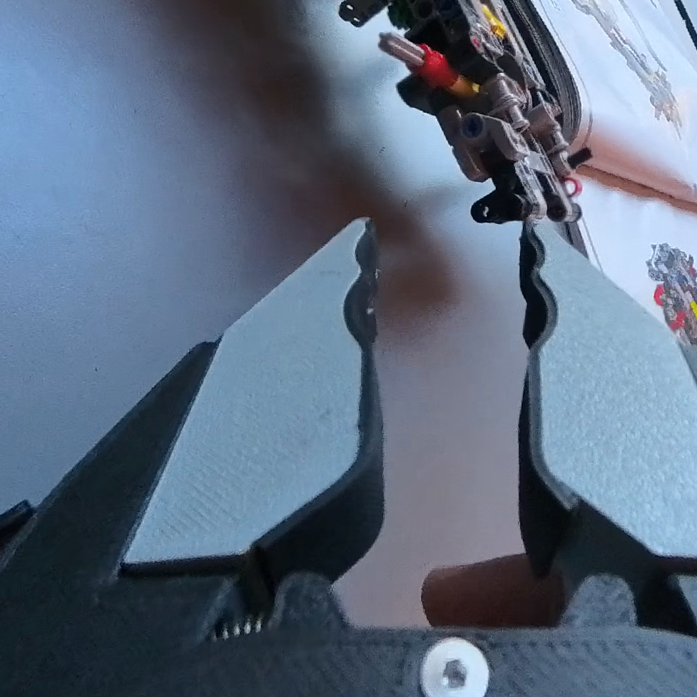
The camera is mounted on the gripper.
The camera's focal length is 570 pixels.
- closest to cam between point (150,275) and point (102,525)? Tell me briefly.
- point (102,525)
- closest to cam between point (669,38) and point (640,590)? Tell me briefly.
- point (640,590)
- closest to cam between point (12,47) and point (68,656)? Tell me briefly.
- point (68,656)
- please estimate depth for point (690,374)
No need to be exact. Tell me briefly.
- Depth: 8 centimetres.
